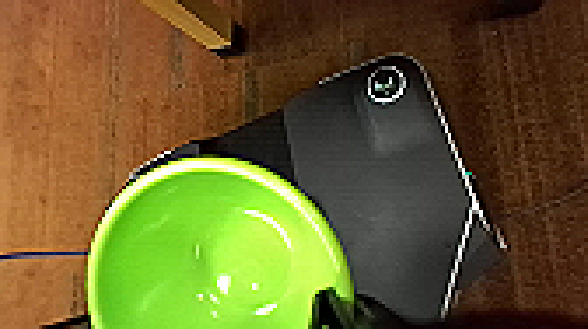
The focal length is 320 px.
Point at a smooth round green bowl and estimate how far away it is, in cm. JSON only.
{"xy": [215, 257], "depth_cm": 16.5}
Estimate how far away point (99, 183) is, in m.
1.119
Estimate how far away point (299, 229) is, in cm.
15.6
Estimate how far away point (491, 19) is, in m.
0.653
